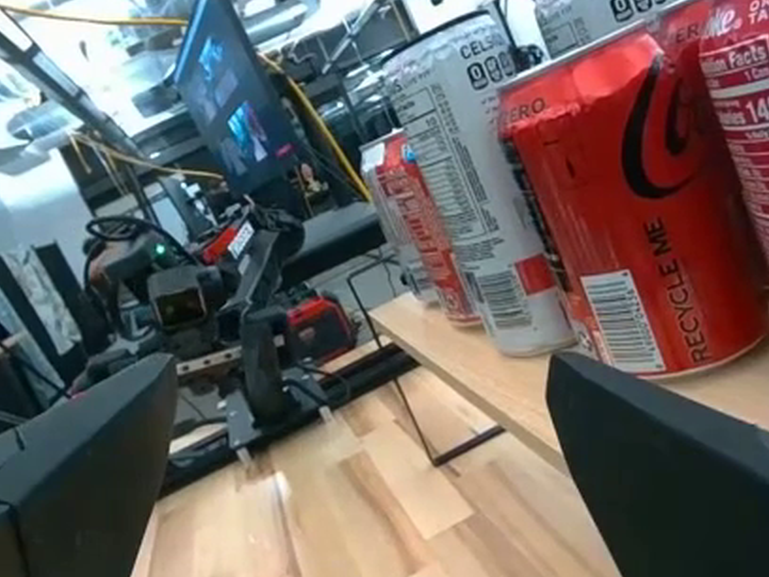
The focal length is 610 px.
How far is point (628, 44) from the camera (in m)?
0.19
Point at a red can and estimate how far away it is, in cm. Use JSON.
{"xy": [607, 132], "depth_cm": 19.4}
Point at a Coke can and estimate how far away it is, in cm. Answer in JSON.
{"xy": [449, 70], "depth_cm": 24.8}
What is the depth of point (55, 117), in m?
4.52
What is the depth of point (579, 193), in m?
0.21
